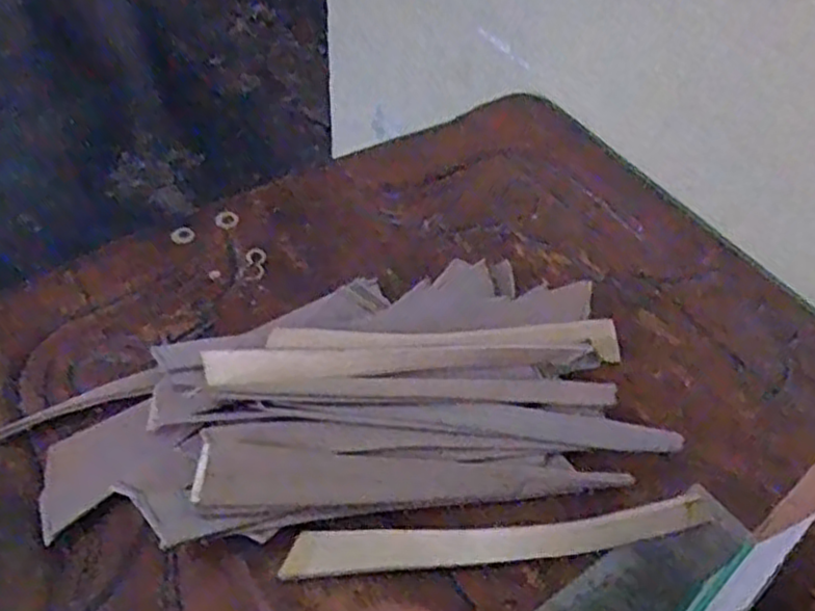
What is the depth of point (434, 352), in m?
0.367
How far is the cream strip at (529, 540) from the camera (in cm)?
32.2
